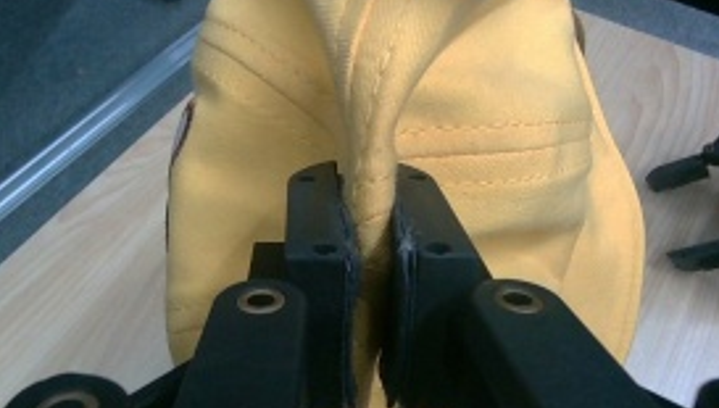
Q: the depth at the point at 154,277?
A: About 43 cm.
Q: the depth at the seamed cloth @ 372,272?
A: About 9 cm.
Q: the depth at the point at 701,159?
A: About 46 cm.
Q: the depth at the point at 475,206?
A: About 13 cm.
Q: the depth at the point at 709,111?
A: About 54 cm.
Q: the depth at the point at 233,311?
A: About 7 cm.
